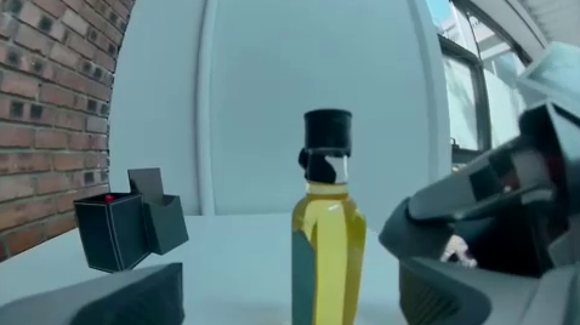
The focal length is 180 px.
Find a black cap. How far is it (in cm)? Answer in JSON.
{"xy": [327, 126], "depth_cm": 11.0}
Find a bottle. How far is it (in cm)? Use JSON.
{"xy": [327, 223], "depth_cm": 10.6}
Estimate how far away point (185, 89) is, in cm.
52.1
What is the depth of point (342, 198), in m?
0.113
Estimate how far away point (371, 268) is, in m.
0.263
